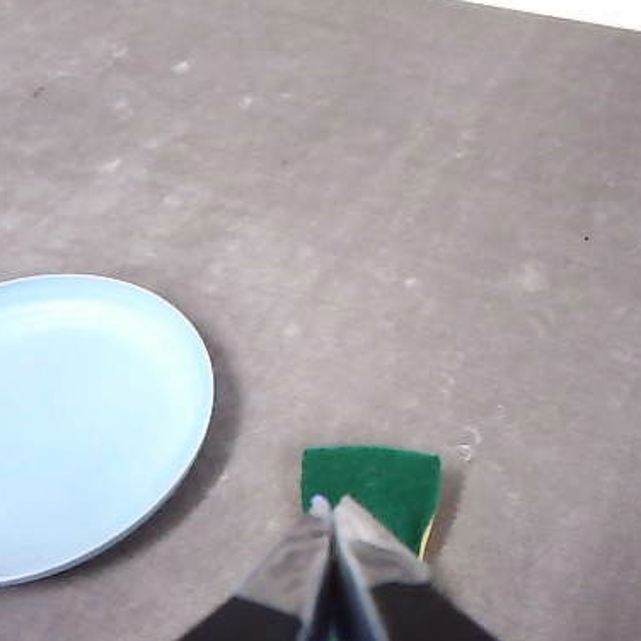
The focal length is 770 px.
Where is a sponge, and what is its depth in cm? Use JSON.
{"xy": [394, 481], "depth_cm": 35.9}
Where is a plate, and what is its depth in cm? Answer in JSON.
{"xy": [23, 425], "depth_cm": 42.5}
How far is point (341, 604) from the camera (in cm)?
11.3
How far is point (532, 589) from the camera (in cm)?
36.2
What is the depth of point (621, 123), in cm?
59.3
